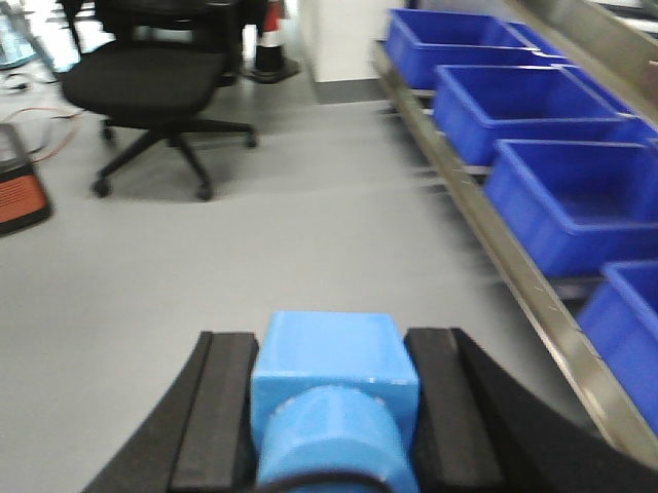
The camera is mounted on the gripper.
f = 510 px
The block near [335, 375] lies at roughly 0.10 m from the camera.
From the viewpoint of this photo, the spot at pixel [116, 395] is 1.29 m away.
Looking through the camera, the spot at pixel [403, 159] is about 2.08 m away.
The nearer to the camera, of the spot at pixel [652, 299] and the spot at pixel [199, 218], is the spot at pixel [652, 299].
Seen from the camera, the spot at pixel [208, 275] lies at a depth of 1.59 m.
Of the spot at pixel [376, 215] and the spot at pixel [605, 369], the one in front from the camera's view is the spot at pixel [605, 369].
